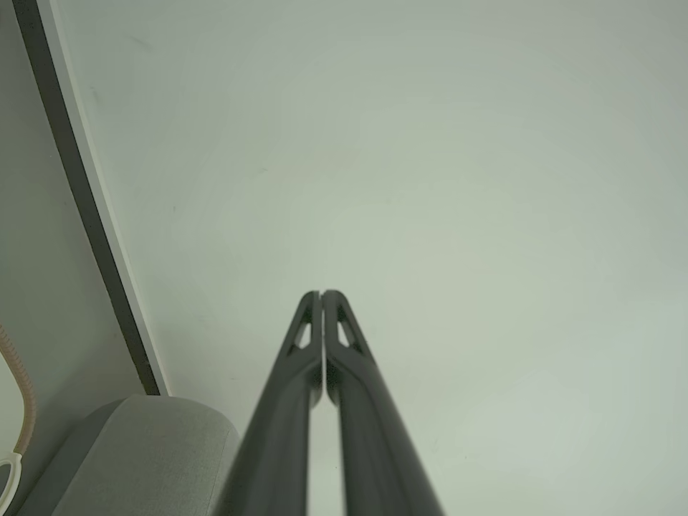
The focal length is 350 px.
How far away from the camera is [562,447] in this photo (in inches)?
41.67

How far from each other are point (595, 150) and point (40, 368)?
1063 mm

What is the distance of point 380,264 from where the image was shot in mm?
753

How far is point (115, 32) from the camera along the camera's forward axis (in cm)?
53.1

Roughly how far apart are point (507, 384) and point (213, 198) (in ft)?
2.798

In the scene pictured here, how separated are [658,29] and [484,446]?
1.051 meters

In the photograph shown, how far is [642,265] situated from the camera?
2.492ft

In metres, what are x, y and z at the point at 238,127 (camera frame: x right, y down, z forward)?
(-0.186, -0.229, 0.611)

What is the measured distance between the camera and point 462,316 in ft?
2.696

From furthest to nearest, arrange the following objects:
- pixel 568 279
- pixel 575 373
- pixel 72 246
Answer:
pixel 575 373
pixel 568 279
pixel 72 246

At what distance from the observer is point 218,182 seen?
0.655 m

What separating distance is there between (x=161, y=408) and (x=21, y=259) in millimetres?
366

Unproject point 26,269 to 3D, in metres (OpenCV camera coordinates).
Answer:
(-0.538, 0.018, 0.540)

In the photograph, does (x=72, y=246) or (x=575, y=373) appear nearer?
(x=72, y=246)

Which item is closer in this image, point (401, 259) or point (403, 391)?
point (401, 259)

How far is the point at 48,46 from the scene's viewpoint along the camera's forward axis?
0.522m

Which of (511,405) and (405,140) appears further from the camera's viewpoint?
(511,405)

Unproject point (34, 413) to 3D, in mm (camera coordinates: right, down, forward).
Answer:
(-385, 193, 386)

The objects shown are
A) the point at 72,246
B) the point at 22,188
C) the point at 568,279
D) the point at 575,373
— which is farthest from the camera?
the point at 575,373

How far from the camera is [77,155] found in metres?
0.612

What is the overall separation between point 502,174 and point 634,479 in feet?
3.957

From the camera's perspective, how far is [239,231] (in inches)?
27.73

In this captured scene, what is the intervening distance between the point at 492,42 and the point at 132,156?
643 millimetres
